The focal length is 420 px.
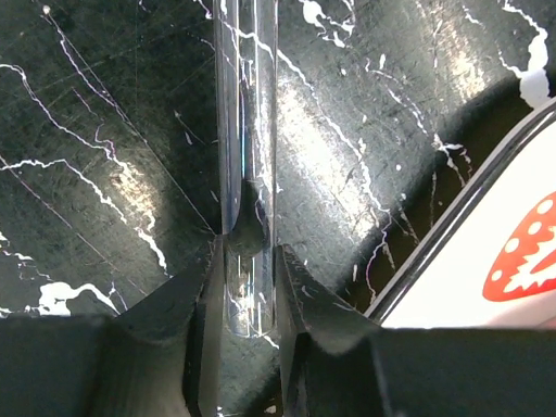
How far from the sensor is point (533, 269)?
0.583 ft

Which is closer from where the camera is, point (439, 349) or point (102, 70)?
point (439, 349)

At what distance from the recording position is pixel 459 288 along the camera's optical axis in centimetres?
17.4

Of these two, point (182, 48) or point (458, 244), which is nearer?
point (182, 48)

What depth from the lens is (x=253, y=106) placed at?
0.433 feet

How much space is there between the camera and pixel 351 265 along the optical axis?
168 millimetres

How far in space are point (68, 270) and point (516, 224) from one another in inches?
6.68

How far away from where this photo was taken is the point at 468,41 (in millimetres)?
143

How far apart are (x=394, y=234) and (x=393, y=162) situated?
0.029m

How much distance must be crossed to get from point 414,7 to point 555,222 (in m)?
0.102

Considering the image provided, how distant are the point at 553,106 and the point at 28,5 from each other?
0.164 m

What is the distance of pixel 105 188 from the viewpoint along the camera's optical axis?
141 mm

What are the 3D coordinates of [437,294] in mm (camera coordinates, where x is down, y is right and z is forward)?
(34, 63, 172)

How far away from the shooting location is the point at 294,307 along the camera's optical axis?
0.089 meters

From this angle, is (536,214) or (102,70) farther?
(536,214)

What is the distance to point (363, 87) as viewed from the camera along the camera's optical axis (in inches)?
5.63

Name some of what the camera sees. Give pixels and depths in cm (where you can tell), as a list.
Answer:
- black table (41,95): 12.7 cm
- glass tube (244,95)

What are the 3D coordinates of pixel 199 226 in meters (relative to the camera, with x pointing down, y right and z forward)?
(0.006, -0.028, 0.152)
